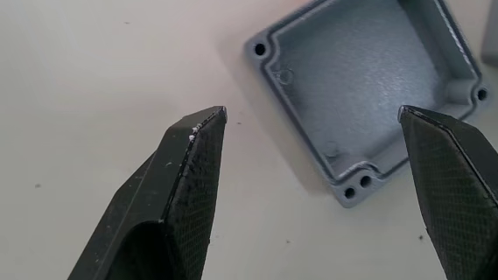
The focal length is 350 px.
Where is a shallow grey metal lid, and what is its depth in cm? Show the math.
Location: (372, 70)
Edges: (294, 126), (455, 23)
Size in the image = √((455 − 294)² + (126 − 23)²) = 191 px
Physical size ≈ 7.7 cm
Depth = focal length × physical size / size in the image = 350 × 7.7 / 191 = 14.1 cm
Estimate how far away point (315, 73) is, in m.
0.14
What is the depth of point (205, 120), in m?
0.08
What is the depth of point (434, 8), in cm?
13.6
